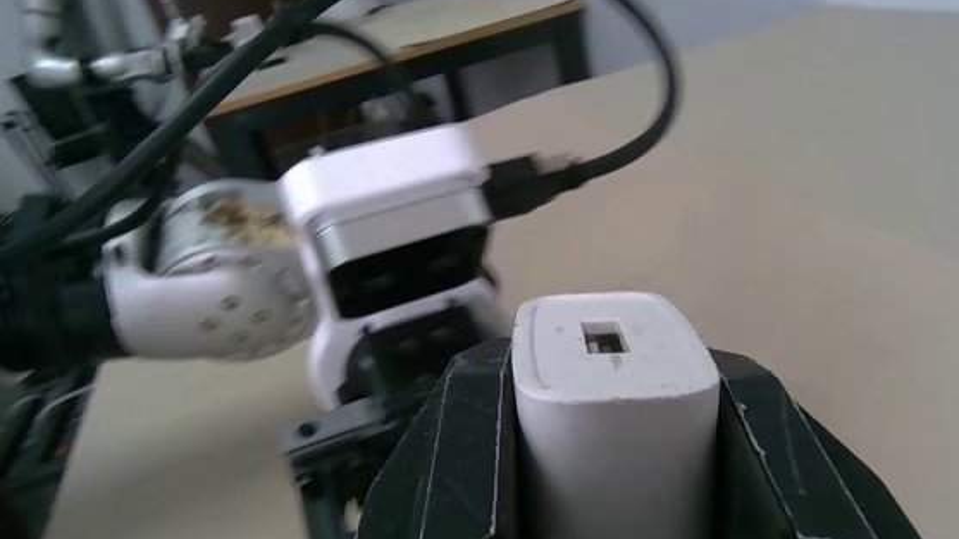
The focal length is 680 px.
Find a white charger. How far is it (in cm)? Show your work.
Position in the image: (613, 372)
Edge pixels: (529, 490), (711, 488)
Size in pixels = √((711 - 529)² + (490 - 488)²) = 182 px
Physical size ≈ 1.9 cm
Distance from the camera = focal length × physical size / size in pixels = 680 × 1.9 / 182 = 7.1 cm
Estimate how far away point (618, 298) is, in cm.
9.5
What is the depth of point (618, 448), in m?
0.068
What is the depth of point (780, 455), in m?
0.065
